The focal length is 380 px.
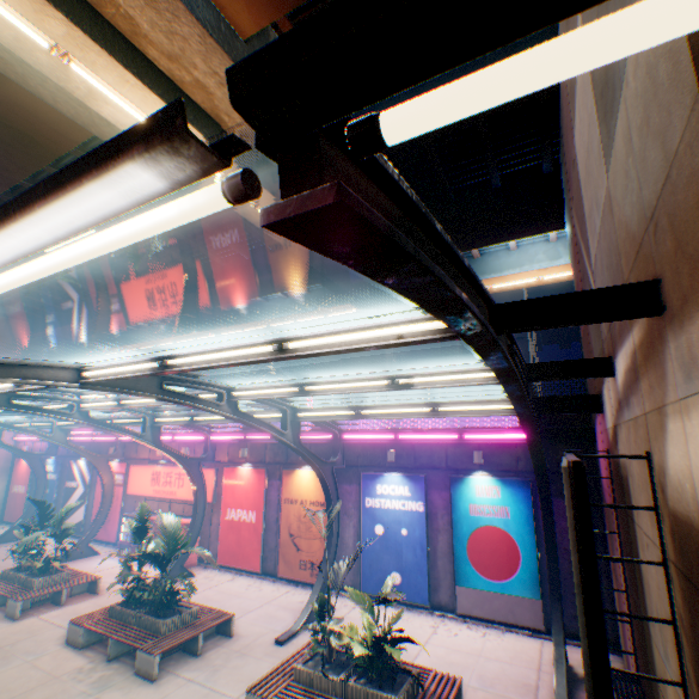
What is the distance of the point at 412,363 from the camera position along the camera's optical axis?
83.0ft

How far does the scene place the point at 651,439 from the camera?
3979 mm

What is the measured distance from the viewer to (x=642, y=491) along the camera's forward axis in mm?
4806

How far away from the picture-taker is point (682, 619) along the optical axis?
351 cm

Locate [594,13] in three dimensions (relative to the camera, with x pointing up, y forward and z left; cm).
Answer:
(399, 459, -292)

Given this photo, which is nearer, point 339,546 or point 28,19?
point 28,19

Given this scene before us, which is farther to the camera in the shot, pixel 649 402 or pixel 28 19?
pixel 28 19

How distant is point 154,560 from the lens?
1094 cm

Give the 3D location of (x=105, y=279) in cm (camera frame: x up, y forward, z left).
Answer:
(429, 2387, 1497)

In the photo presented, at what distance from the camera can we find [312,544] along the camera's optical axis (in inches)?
611

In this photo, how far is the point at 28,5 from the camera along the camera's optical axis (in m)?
6.27

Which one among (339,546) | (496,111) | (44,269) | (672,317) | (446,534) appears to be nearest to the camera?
(44,269)

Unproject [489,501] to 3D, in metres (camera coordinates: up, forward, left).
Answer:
(-5.13, 12.70, -4.72)

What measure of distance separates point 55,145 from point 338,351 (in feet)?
39.3

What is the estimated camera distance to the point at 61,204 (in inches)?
55.7

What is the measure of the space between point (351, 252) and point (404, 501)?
46.3 feet

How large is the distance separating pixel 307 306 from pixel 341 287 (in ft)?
21.4

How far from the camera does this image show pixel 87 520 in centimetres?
2319

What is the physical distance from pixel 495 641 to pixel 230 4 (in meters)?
17.0

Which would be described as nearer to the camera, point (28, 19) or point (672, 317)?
point (672, 317)

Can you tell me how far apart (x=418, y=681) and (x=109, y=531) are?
21.0 metres

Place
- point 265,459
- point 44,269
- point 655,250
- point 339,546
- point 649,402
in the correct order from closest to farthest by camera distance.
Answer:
point 44,269, point 655,250, point 649,402, point 339,546, point 265,459

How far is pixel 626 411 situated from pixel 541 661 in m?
8.92
